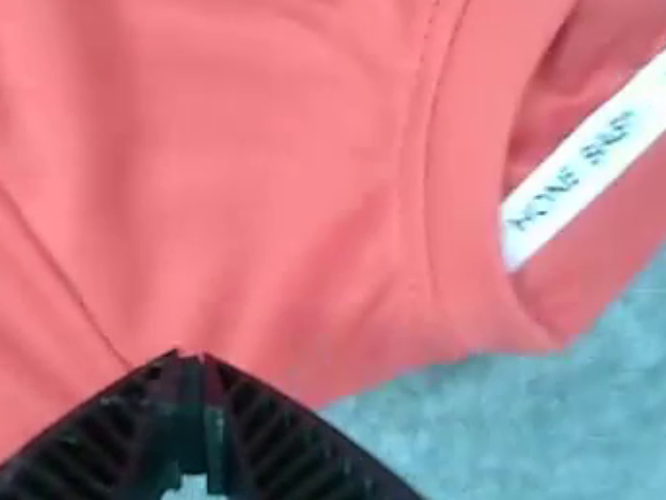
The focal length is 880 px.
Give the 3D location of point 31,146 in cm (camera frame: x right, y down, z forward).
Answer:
(-5.3, -1.8, 15.1)

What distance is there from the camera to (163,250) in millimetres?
161

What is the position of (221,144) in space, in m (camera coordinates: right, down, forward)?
(-0.020, -0.019, 0.157)

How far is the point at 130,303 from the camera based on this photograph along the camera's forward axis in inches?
6.42

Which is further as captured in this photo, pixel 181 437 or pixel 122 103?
pixel 122 103

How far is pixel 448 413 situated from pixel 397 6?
0.089 meters

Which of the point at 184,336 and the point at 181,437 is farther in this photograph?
the point at 184,336

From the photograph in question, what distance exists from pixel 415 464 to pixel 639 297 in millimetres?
60

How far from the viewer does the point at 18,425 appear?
0.169 m

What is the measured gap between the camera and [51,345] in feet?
0.537

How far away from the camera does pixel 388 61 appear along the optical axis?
15.6cm

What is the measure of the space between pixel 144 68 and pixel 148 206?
25 mm

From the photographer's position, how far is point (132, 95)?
15.2 centimetres

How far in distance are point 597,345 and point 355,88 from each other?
0.082 m

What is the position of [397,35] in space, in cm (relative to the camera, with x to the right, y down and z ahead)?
(1.1, -3.7, 15.5)

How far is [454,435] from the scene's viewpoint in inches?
7.79

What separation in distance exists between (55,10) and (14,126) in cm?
2.1

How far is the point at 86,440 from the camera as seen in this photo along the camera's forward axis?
107 mm

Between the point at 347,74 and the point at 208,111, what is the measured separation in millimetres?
26

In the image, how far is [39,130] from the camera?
0.493ft
